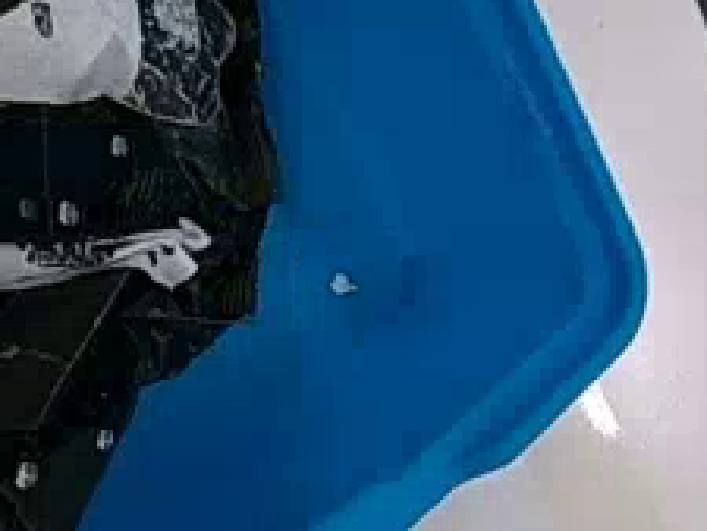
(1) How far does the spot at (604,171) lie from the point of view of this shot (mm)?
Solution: 188mm.
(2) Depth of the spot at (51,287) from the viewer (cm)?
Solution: 13.6cm.
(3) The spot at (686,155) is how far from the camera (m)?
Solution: 0.310m.
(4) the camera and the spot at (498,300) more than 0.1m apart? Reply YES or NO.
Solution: YES.
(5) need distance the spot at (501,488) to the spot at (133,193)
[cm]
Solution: 17.4cm.
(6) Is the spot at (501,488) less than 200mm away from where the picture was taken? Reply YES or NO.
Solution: NO.
